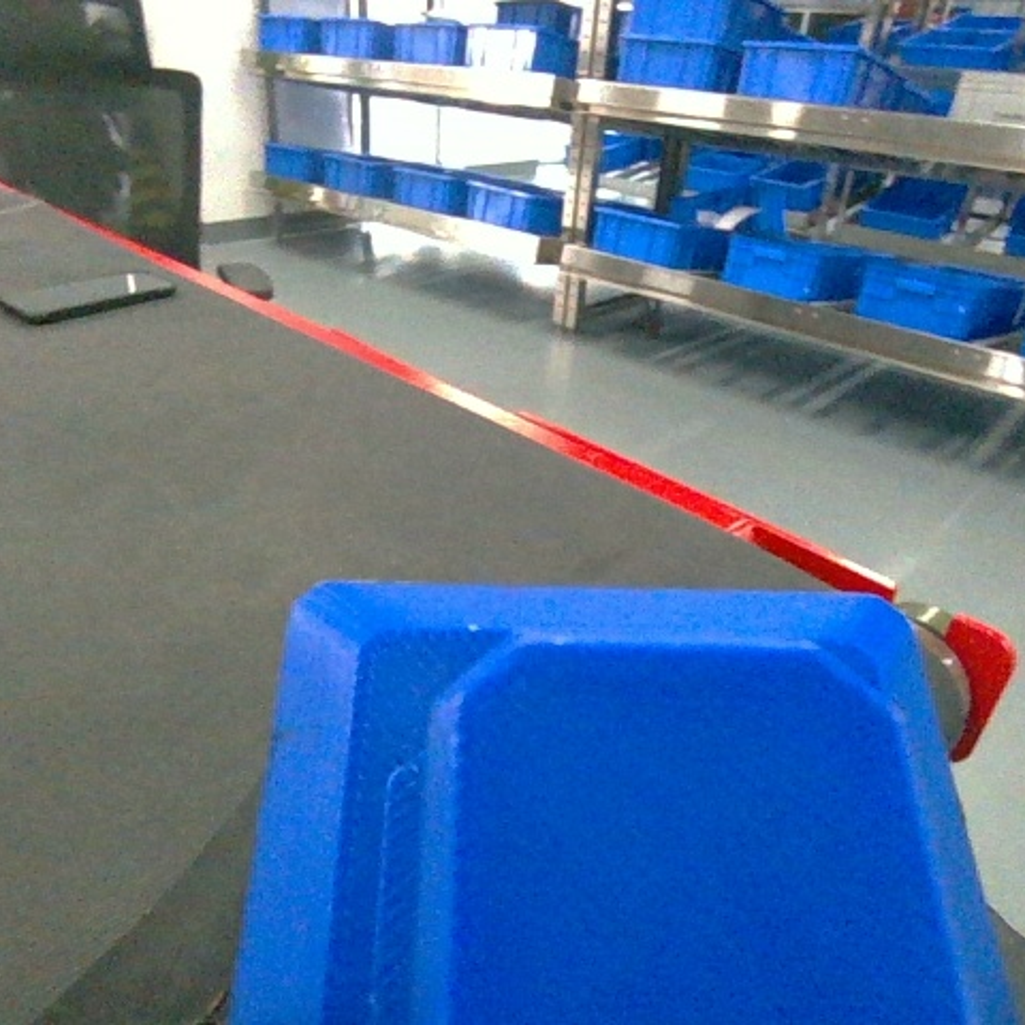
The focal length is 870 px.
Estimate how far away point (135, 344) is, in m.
0.82
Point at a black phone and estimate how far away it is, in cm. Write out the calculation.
Pixel: (88, 295)
Endpoints: (6, 313), (170, 281)
Size in pixels = sqrt((170 - 6)^2 + (313 - 281)^2) = 167 px
Physical size: about 17.2 cm
Depth = focal length * physical size / size in pixels = 870 * 17.2 / 167 = 89.6 cm
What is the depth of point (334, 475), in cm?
60.4
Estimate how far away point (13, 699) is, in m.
0.39
